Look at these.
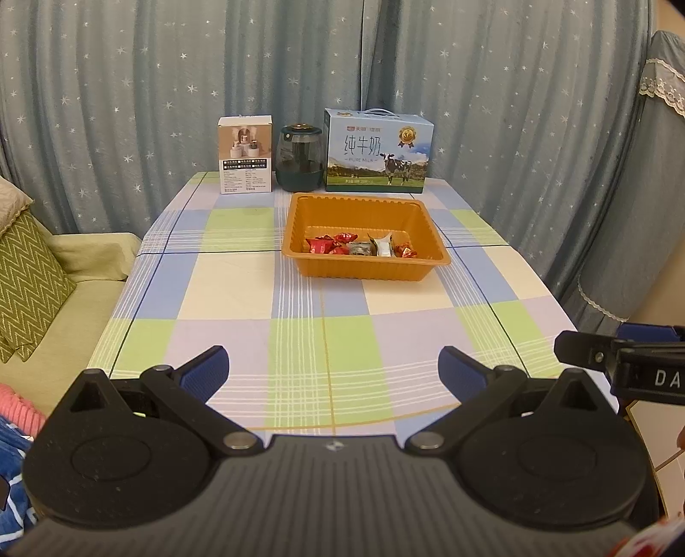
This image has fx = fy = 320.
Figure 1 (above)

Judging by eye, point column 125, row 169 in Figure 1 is 88 centimetres from the camera.
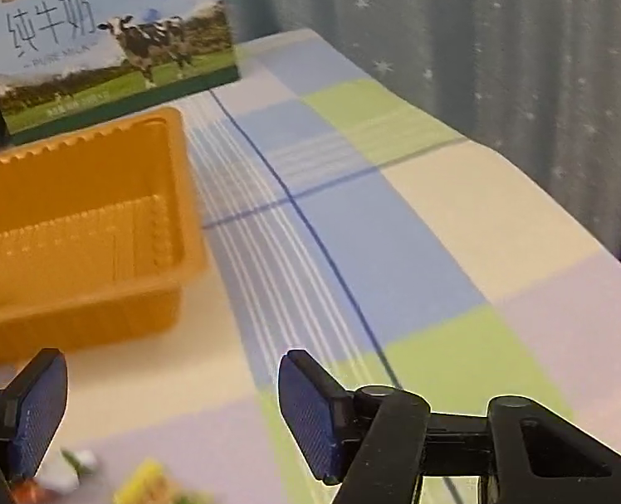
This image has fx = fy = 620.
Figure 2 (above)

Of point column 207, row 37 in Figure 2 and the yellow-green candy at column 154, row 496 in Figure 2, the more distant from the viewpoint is point column 207, row 37 in Figure 2.
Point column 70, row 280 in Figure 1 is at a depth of 88 centimetres.
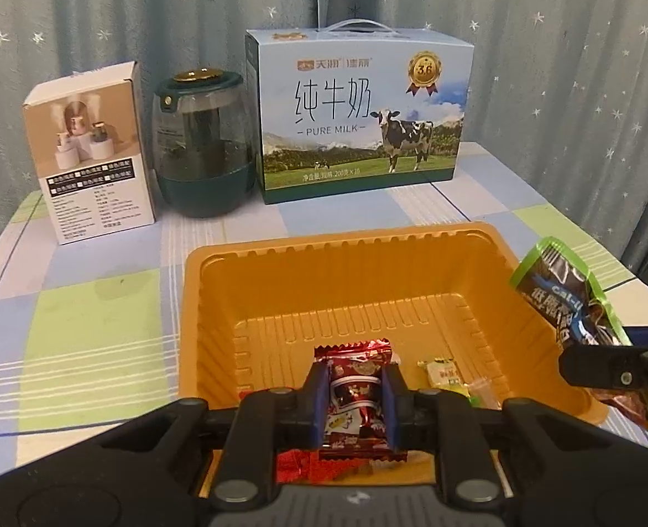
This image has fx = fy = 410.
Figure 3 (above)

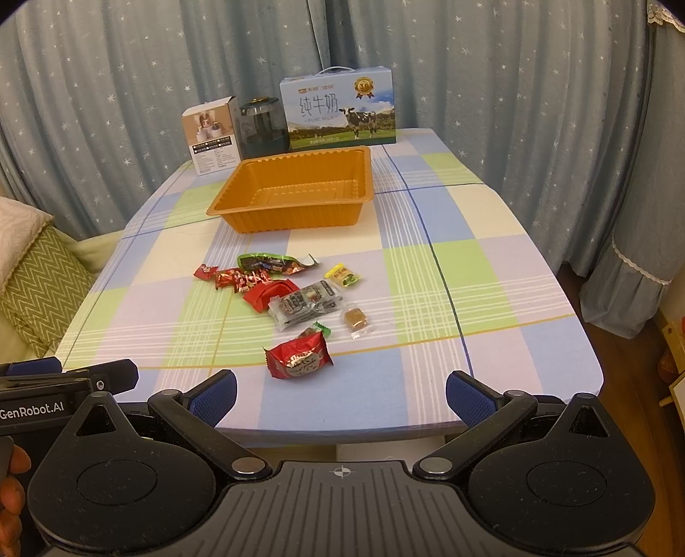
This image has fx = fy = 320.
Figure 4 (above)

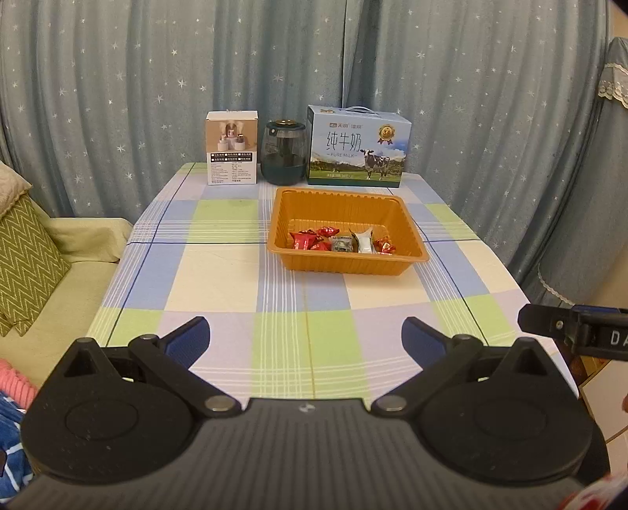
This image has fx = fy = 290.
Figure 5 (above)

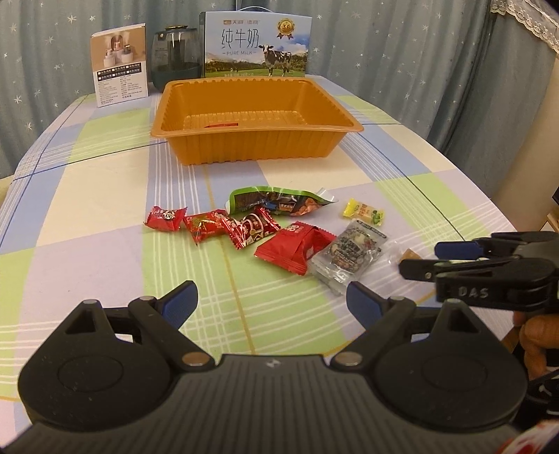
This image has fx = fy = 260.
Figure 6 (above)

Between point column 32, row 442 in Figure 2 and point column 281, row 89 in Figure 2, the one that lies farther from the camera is point column 281, row 89 in Figure 2.
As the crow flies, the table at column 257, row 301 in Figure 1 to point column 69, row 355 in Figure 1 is 71 centimetres.
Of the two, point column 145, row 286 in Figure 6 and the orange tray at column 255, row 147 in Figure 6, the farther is the orange tray at column 255, row 147 in Figure 6.
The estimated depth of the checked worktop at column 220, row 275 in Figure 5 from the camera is 49 centimetres.
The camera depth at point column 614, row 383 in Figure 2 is 30 centimetres.
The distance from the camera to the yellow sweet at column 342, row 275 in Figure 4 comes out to 42 centimetres.
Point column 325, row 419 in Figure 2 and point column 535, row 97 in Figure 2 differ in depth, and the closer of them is point column 325, row 419 in Figure 2.
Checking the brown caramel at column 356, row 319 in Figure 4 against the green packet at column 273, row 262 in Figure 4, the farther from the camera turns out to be the green packet.
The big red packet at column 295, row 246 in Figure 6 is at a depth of 22 centimetres.
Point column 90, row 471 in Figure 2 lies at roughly 30 centimetres from the camera.
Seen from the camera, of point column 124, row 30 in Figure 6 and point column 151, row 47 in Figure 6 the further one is point column 151, row 47 in Figure 6.
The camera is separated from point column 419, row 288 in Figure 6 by 22 centimetres.
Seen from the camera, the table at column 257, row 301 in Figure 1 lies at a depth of 49 centimetres.
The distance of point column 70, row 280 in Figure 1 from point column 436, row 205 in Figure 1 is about 126 centimetres.
